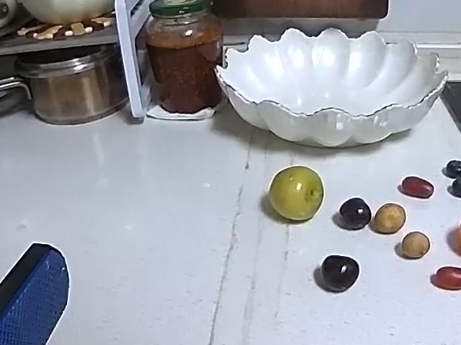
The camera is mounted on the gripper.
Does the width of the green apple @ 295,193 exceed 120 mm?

No.

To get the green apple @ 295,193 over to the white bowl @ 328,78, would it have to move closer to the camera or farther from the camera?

Farther.

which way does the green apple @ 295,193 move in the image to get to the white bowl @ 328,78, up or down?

Up.

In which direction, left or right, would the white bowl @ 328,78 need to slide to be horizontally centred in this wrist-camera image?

Left.

